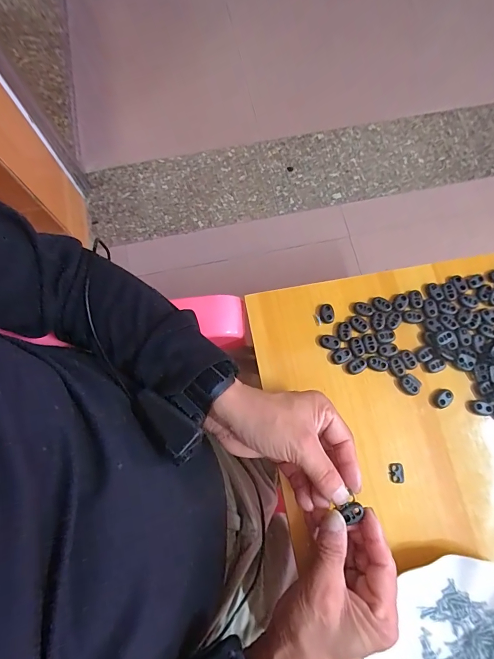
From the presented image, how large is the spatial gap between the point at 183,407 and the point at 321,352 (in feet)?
0.534

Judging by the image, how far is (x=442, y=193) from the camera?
40.10 inches

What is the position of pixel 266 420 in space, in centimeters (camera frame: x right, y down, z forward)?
(1.5, 7.3, 28.5)

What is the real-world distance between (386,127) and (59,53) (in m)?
0.978

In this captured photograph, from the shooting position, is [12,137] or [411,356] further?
[12,137]

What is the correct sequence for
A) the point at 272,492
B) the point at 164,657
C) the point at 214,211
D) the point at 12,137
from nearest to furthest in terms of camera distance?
1. the point at 164,657
2. the point at 272,492
3. the point at 12,137
4. the point at 214,211

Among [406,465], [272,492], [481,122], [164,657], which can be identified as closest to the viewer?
[164,657]

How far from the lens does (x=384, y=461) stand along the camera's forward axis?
14.10 inches

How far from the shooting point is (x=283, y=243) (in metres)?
0.961

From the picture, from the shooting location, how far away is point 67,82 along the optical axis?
3.220 feet

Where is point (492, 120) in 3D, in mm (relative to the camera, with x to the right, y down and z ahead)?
(757, -643, 1096)

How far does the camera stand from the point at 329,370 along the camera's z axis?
0.378 m

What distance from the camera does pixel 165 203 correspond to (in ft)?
3.221

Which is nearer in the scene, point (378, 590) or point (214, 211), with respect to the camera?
point (378, 590)

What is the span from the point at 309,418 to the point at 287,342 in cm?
10.5

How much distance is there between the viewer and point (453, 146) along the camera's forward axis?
1070 mm

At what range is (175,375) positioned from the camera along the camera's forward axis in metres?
0.315

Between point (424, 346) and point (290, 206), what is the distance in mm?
716

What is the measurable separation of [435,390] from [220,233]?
731 mm

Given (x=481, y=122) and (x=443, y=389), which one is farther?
(x=481, y=122)

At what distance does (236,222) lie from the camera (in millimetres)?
981

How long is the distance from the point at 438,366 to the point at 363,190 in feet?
2.600

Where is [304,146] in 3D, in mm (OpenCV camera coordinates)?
(168, -536, 1045)
